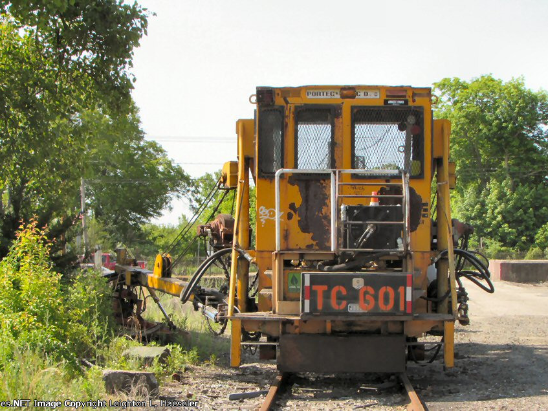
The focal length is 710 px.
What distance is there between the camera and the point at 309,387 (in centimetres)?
853

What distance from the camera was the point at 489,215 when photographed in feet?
176

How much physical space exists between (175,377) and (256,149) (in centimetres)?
301

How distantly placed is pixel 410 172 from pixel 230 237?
2.79m

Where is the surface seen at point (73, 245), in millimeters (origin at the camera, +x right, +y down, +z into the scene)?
(-3806, 761, 13406)

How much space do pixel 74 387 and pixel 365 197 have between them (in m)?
3.66

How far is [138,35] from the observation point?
13.6m

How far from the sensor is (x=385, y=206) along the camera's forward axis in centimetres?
805

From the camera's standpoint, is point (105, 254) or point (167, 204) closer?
point (105, 254)

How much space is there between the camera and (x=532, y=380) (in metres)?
8.81

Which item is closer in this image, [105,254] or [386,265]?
[386,265]

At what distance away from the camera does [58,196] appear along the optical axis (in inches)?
605

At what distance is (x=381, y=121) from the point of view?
28.9 ft

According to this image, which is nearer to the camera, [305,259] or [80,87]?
[305,259]

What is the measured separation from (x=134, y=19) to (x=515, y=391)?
31.2ft

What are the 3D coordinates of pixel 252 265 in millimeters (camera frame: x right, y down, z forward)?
(-292, 790, 9418)

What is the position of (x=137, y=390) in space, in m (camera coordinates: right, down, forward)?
(-1.45, 1.97, 7.54)

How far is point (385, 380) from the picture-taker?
29.1 feet

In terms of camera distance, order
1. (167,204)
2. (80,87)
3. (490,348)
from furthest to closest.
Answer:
(167,204) > (80,87) > (490,348)

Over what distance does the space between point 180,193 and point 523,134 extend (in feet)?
88.2

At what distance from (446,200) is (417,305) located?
4.45ft

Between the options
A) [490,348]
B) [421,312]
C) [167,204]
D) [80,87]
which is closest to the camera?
[421,312]

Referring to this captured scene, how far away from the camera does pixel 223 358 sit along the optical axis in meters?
11.0
